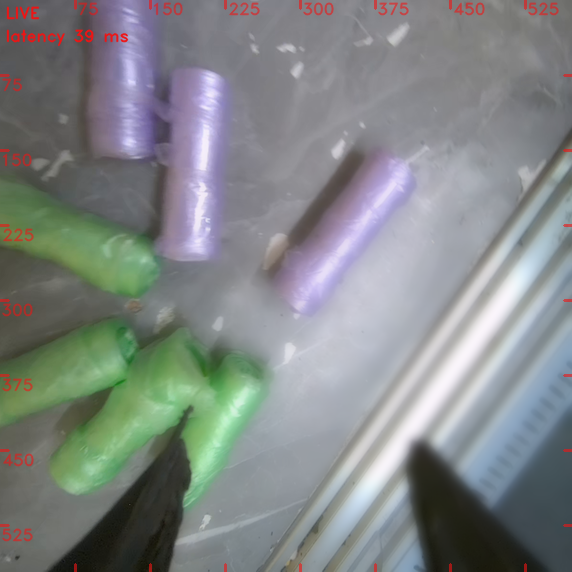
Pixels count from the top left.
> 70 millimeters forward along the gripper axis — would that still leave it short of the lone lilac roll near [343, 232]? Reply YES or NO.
YES
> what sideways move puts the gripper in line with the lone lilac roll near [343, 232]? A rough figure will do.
30 millimeters right
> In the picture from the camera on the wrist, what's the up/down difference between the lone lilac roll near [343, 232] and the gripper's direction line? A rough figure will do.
24 millimeters up
